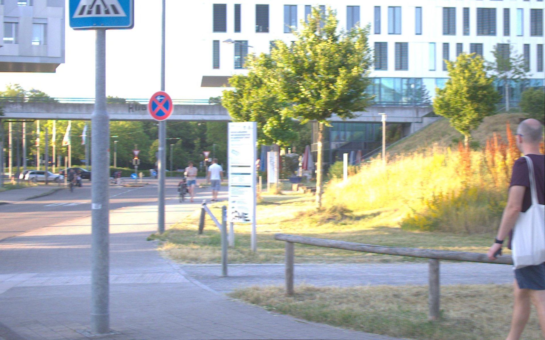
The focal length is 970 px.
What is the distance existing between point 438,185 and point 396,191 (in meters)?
2.92

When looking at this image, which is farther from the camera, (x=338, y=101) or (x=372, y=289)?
(x=338, y=101)

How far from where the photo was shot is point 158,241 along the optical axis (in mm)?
18654

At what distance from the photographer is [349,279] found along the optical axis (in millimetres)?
13084

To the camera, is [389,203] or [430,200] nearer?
[430,200]

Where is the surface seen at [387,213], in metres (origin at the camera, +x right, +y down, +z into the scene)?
(2.96, 1.18, 24.63)

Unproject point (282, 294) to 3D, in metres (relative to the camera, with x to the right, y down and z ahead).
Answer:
(0.13, 1.43, 10.93)

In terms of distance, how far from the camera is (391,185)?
30.1 meters

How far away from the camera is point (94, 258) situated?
1578 centimetres

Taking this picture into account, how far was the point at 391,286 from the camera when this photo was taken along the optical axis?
484 inches

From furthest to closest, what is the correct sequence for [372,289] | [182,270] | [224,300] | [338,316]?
1. [182,270]
2. [372,289]
3. [224,300]
4. [338,316]

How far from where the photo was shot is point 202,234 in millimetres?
20939

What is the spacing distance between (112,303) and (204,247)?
619cm

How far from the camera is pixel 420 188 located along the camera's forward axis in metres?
26.0

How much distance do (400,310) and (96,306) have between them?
3305mm

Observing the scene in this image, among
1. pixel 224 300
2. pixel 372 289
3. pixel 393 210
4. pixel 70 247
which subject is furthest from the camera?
pixel 393 210

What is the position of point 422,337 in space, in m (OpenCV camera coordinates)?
(1.29, 1.45, 8.28)

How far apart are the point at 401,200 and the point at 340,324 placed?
17.4m

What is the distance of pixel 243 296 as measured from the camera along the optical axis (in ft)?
35.4

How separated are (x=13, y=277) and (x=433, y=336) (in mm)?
7530

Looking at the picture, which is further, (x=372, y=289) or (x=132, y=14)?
(x=372, y=289)

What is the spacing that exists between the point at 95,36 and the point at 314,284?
511cm

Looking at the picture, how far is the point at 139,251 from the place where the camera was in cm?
1686
